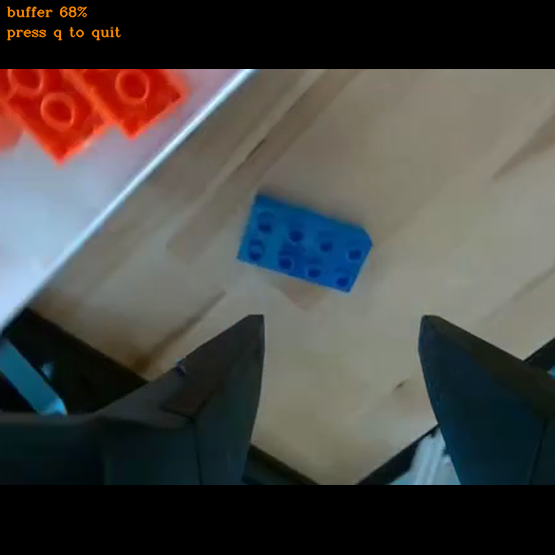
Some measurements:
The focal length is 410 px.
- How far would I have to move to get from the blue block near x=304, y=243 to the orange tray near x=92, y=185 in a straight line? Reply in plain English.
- Roughly 0.109 m in a straight line.
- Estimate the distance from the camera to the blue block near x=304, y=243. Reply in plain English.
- The blue block near x=304, y=243 sits about 0.209 m away.
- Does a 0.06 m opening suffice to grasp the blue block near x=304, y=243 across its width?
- yes
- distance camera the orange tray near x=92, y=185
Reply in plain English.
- Its depth is about 0.203 m.
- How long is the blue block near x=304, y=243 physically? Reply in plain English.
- About 0.064 m, I think.
